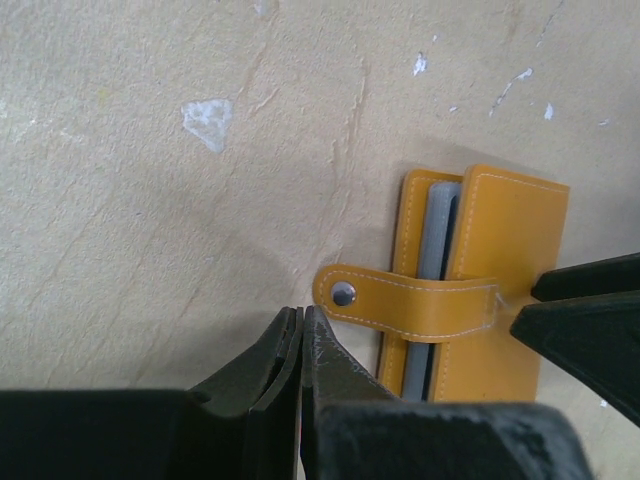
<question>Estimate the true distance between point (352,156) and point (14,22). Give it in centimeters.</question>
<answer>11.1 cm</answer>
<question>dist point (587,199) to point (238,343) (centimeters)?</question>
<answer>18.0 cm</answer>
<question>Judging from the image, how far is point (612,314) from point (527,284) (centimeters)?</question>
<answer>4.9 cm</answer>
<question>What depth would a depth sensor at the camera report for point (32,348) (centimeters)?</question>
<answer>13.4 cm</answer>
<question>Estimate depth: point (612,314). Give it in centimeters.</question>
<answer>12.9 cm</answer>
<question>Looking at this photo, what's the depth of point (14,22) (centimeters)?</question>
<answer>12.2 cm</answer>
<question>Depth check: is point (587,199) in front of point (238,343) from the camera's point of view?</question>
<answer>No</answer>
